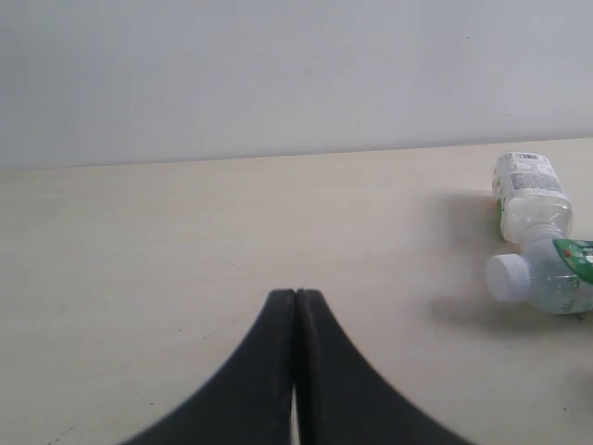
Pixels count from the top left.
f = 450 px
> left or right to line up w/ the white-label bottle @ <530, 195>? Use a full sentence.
In this image, the white-label bottle @ <530, 195> sits on the gripper's right.
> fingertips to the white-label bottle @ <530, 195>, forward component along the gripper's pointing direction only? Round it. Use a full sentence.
Measured along the approach axis, the fingertips are short of the white-label bottle @ <530, 195> by 0.34 meters.
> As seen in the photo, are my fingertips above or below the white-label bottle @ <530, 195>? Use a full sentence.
The fingertips appear below the white-label bottle @ <530, 195> in the photo.
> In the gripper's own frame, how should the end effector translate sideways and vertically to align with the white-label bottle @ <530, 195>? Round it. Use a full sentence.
To center the white-label bottle @ <530, 195> on the tool axis, the gripper moves 0.24 meters right and 0.09 meters down.
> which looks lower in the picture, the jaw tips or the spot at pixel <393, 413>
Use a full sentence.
The spot at pixel <393, 413> is lower in the picture.
